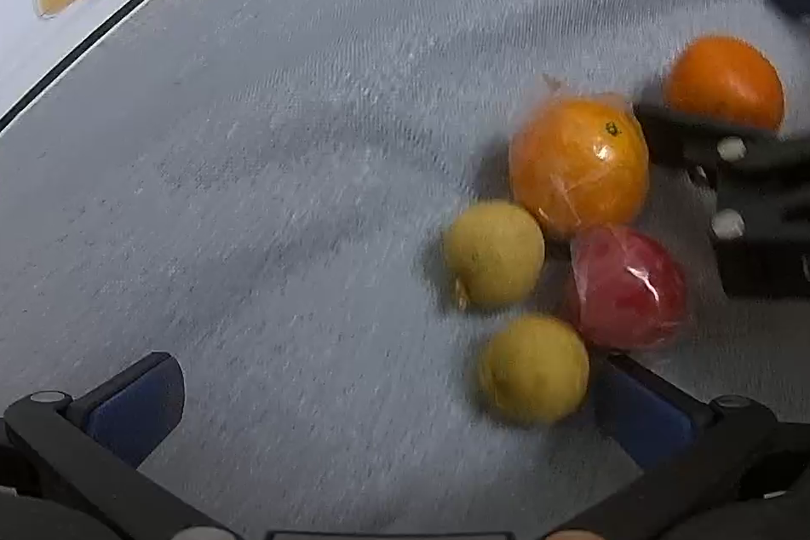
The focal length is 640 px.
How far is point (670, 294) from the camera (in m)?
0.138
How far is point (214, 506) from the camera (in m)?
0.138
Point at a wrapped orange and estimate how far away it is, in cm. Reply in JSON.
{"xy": [581, 164], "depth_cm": 14.9}
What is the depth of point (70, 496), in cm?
6.9
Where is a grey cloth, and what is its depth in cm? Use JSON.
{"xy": [285, 150], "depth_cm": 18.4}
